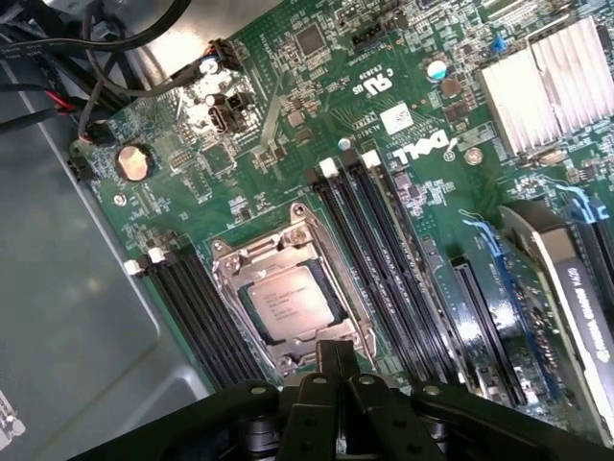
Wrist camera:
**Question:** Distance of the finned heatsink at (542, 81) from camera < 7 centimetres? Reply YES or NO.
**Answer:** NO

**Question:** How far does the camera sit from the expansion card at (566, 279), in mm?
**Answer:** 124 millimetres

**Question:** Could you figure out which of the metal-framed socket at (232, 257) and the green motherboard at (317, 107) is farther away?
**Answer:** The metal-framed socket

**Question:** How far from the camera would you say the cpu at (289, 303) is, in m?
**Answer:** 0.221 metres

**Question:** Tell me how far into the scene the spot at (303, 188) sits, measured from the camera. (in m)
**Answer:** 0.208 metres

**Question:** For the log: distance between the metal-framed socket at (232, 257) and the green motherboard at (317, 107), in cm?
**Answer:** 9.9 centimetres

